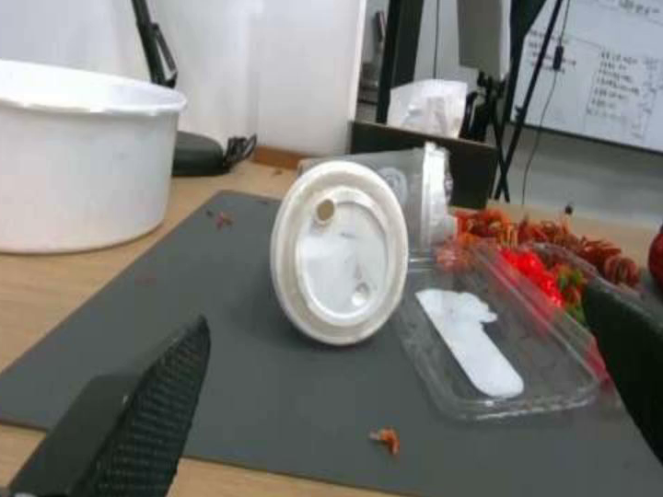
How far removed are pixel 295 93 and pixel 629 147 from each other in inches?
94.55

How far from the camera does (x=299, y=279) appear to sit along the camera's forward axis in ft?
0.901

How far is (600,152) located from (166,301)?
283.4cm

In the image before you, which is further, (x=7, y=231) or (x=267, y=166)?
(x=267, y=166)

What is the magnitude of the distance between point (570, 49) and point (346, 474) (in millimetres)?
2577

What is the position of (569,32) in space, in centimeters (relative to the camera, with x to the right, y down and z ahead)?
(123.0, -83.7, 228.2)

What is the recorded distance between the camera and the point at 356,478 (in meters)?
0.202

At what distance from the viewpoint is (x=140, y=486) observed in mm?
85

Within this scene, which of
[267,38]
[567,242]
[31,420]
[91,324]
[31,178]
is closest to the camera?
[31,420]

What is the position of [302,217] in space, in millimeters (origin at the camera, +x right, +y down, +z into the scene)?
(-17, -14, 276)

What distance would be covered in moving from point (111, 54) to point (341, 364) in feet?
2.272

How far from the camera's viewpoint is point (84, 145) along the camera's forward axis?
1.109ft

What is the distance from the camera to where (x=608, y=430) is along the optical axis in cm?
24.7

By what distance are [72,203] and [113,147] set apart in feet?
0.146

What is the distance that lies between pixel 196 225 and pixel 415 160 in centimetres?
22.3

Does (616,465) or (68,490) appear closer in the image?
(68,490)

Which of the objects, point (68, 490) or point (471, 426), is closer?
point (68, 490)

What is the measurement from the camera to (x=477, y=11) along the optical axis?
4.381 feet

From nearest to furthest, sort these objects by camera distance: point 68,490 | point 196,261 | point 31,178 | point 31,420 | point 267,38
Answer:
point 68,490 → point 31,420 → point 31,178 → point 196,261 → point 267,38

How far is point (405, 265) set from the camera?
0.293 meters

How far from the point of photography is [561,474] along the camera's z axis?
0.219 m

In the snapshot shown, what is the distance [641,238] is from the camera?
68.4cm

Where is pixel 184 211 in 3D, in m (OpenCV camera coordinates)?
(-0.159, -0.030, 0.496)
